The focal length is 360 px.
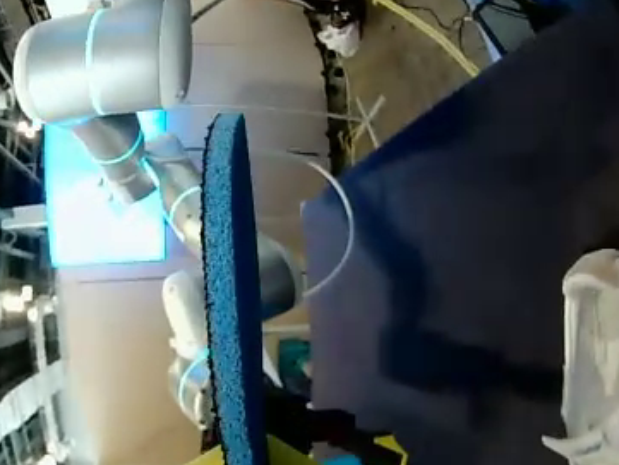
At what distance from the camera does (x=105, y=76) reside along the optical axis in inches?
10.83

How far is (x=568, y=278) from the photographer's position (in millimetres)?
226

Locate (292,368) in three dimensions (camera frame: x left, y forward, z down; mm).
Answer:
(84, 1866, 730)

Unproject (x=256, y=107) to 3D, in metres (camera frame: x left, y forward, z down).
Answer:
(0.325, 2.294, -0.839)

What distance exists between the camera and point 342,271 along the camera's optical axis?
0.86 m

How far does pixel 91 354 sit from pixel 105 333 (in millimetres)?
182

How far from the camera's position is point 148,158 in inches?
22.55

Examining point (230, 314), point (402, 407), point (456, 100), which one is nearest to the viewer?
point (230, 314)

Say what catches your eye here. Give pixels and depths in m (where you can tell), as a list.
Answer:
- insole (234, 376): 0.066 m
- shoe (614, 395)

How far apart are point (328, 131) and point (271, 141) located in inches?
17.52

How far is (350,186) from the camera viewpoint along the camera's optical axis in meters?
0.82

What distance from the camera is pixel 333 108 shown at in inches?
99.74

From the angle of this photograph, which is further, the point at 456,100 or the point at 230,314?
the point at 456,100

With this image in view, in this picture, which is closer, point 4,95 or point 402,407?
point 402,407

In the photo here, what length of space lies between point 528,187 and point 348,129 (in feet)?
6.93

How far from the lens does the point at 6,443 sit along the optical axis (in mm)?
3484

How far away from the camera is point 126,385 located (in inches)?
80.40

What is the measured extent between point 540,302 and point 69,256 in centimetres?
191.2
